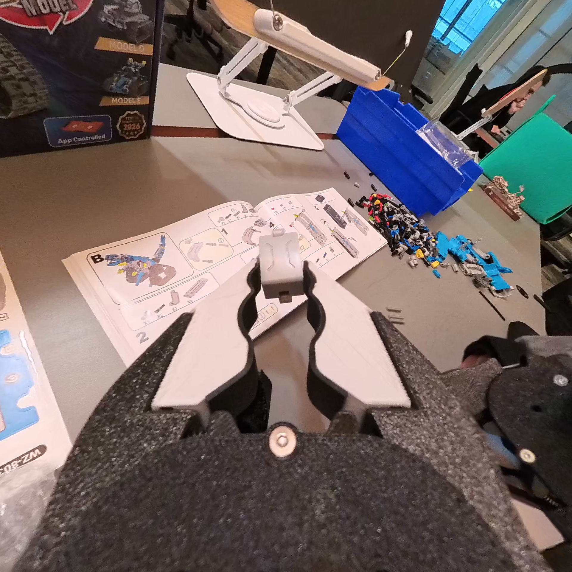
Question: What's the distance from my viewpoint to the point at column 23, row 94, in millimeters? Just the number.
Answer: 170

Question: Which is the far one, the point at column 276, row 82 or the point at column 271, row 422?
Answer: point at column 276, row 82

Question: How far back from the lens is the point at column 567, row 7, in millimeters? Just the number.
Answer: 3901

Question: closest to cam between the point at column 132, row 254 and the point at column 379, row 2?
Answer: point at column 132, row 254

Question: Please determine how far apart the point at column 276, row 82 and the point at column 132, row 254 are. In millimeters, please. Just the number.
Answer: 3107

Question: Distance between the point at column 131, row 270 and the point at column 379, row 2 please
In millimeters, please. Just the number.
Answer: 449

Question: Length of the straight line joining the point at column 567, row 7 and the point at column 23, row 94, in millimeters? Just the number.
Answer: 7473

Question: How far from the camera would you say the point at column 131, row 270 is, in millimeters? Just the number.
Answer: 185

